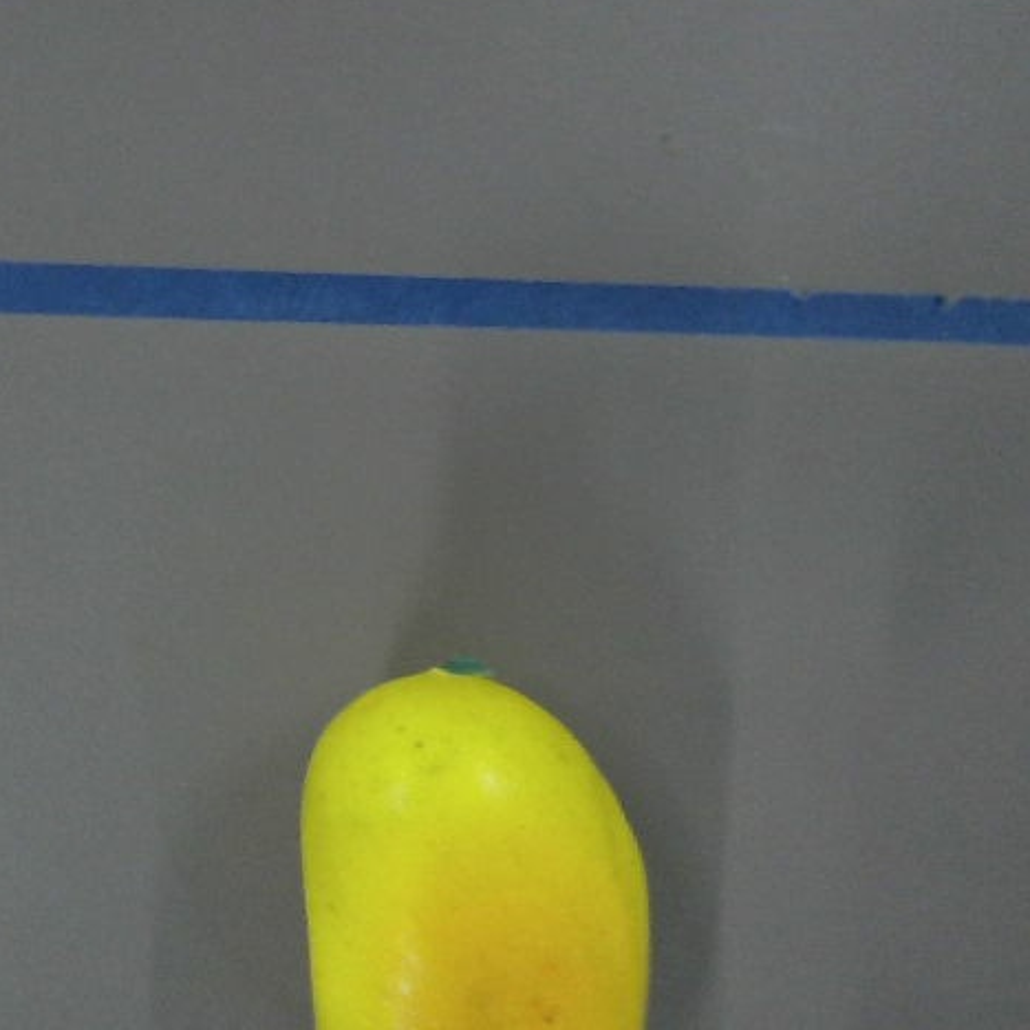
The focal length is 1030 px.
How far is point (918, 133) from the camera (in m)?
0.208
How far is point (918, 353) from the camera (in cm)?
21.3
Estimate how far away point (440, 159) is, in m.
0.201
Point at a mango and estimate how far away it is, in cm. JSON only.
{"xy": [534, 918], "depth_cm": 16.0}
